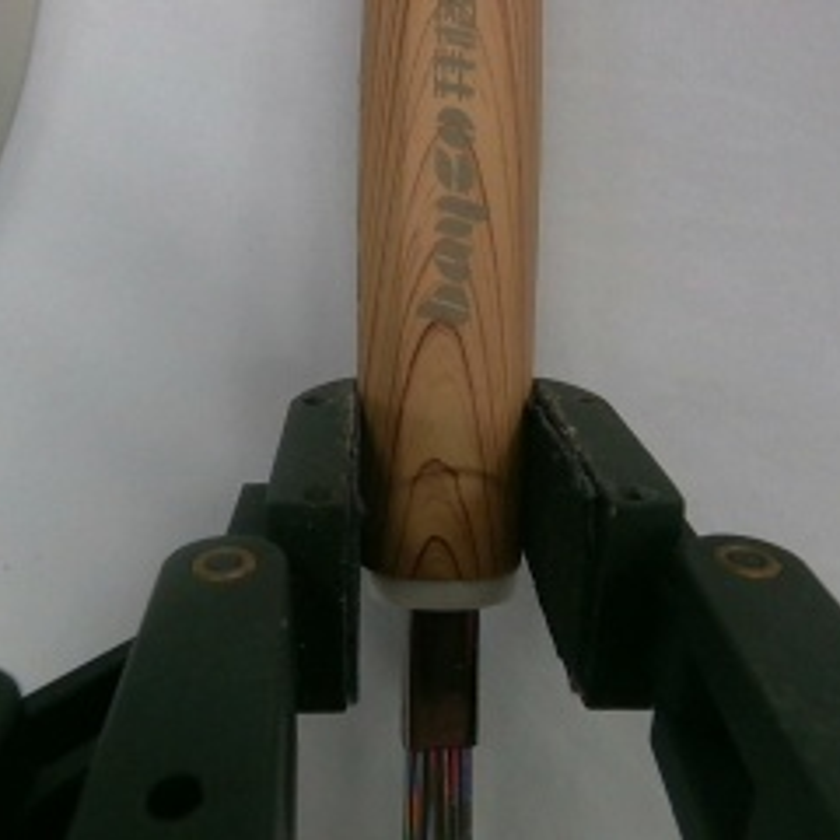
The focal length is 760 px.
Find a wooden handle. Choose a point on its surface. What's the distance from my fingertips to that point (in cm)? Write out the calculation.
Where the fingertips would meet: at (461, 463), depth ~ 11.2 cm
Wooden handle: at (449, 61), depth ~ 8.4 cm
Forward = object depth - fingertip depth = 8.4 - 11.2 = -2.8 cm
Right of the fingertips ~ -0.3 cm
Down from the fingertips ~ -4.6 cm
Distance = sqrt(forward**2 + right**2 + down**2) = sqrt((-2.8)**2 + (-0.3)**2 + (-4.6)**2) = 5.4 cm
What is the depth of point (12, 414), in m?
0.125
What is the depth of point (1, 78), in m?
0.118
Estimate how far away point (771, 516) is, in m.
0.115
